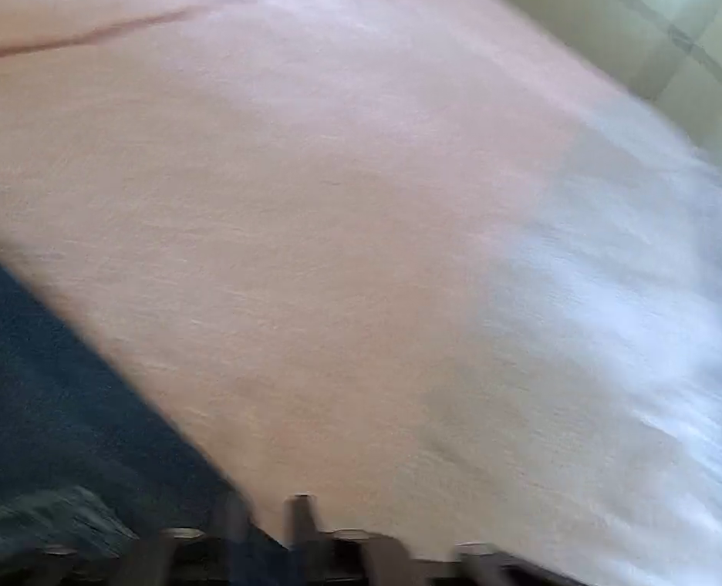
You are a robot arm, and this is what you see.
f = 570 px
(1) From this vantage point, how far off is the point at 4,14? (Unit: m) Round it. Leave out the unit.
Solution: 0.36
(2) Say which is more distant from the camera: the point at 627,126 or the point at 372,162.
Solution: point at 627,126
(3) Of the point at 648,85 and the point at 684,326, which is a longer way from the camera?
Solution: point at 648,85
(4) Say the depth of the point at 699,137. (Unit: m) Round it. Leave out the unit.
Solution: 1.84
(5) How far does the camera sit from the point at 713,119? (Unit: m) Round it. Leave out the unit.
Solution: 1.78
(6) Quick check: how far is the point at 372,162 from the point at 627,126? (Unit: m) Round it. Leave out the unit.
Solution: 0.68
